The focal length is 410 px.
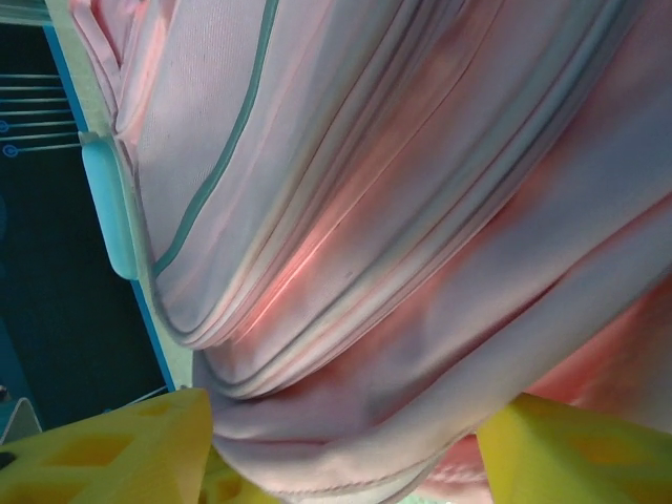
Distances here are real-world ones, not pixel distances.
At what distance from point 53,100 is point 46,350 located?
39.0 centimetres

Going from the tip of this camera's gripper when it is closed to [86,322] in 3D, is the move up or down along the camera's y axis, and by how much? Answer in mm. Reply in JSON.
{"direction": "down", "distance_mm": 71}

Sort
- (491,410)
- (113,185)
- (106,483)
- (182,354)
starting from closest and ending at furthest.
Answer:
(106,483)
(491,410)
(113,185)
(182,354)

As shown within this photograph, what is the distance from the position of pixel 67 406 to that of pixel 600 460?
2.437ft

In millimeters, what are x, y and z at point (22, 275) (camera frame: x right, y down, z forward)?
(-464, 29, 599)

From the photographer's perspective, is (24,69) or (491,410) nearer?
(491,410)

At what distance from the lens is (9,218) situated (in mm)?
595

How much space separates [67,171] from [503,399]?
0.76 meters

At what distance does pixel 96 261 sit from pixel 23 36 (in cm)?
36.0

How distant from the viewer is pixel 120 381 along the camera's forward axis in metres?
0.67

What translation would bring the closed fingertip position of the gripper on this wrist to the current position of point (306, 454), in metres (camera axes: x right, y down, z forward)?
(-0.009, 0.011, 0.002)

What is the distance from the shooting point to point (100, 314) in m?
0.66

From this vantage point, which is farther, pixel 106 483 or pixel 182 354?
pixel 182 354

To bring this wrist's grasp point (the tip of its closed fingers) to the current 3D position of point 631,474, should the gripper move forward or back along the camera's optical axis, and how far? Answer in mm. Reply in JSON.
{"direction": "back", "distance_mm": 35}

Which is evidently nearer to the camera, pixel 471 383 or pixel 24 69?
pixel 471 383

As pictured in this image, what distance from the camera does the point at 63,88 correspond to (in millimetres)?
655

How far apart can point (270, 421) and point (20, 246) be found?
673 millimetres

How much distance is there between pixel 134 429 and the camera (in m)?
0.07

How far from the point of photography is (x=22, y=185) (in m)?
0.61

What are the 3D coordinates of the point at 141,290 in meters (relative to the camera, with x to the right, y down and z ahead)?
(-0.328, 0.057, 0.683)

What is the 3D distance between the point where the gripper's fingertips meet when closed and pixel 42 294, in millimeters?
686

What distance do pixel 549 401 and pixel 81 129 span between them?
765 mm

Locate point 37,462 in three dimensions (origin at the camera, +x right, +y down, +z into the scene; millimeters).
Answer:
(-46, 31, 62)

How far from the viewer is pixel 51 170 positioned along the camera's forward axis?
0.64 metres

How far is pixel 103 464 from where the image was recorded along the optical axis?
64 millimetres

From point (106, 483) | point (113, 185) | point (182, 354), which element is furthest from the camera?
point (182, 354)

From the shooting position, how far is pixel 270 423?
105mm
